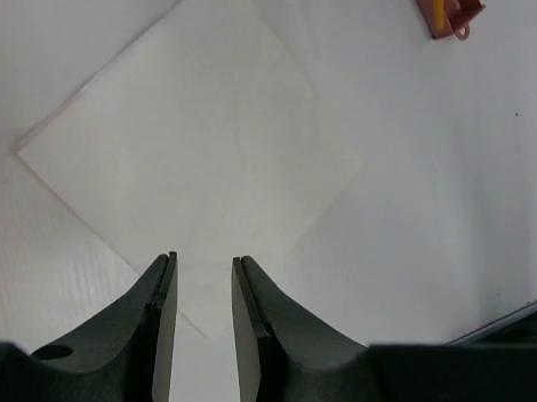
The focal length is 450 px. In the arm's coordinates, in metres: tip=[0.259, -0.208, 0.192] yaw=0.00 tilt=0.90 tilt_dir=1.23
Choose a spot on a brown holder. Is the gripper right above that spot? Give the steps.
Brown holder: pixel (462, 6)
Where the gripper would land: (106, 227)
Gap right in the image ~ 0.325 m
Gap up in the image ~ 0.200 m
Image right, in the arm's axes = (cos(yaw), sin(yaw)) = (cos(0.00), sin(0.00)) = (1.000, 0.000)
Image up, in the arm's axes = (-sin(yaw), cos(yaw)) = (0.000, 1.000)
Move = gap right * image right + gap up * image up = 0.325 * (1.000, 0.000) + 0.200 * (0.000, 1.000) = (0.325, 0.200) m
New position = tip + move = (0.259, -0.208) + (0.325, 0.200) = (0.584, -0.008) m
Distance to move = sqrt(0.325**2 + 0.200**2) = 0.382 m
Lined up (within 0.02 m)? 0.382 >= 0.02, so no
